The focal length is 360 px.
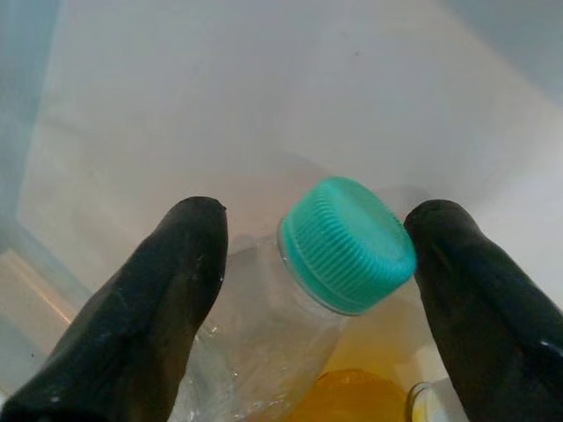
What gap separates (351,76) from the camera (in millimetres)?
98

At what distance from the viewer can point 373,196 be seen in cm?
8.6

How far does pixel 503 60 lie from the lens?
8.3cm

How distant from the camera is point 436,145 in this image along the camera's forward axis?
3.85 inches

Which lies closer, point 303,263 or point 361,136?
point 303,263

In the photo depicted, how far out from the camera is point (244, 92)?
0.368 ft

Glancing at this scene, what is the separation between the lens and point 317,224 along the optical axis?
7.5 centimetres

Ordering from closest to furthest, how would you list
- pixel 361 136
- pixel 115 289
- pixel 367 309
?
pixel 115 289 → pixel 367 309 → pixel 361 136

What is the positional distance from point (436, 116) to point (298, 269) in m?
0.056

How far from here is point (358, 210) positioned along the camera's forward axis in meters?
0.078

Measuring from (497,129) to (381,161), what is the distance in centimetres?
3.0

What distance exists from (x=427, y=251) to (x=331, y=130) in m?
0.044

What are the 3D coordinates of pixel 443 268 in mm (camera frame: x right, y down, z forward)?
(35, 14, 77)

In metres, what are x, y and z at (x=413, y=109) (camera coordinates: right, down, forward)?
(0.035, -0.026, 0.096)

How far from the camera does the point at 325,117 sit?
0.105 meters

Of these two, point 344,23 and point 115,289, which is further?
point 344,23

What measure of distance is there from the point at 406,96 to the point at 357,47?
0.018m

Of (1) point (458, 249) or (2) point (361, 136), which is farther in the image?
(2) point (361, 136)

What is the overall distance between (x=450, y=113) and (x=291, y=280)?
6.0 cm

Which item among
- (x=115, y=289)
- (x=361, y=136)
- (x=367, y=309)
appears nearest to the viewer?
(x=115, y=289)

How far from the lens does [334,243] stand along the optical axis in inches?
2.82

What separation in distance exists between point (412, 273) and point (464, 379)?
23 mm

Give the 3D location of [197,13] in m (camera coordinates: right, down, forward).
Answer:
(-0.025, -0.058, 0.108)
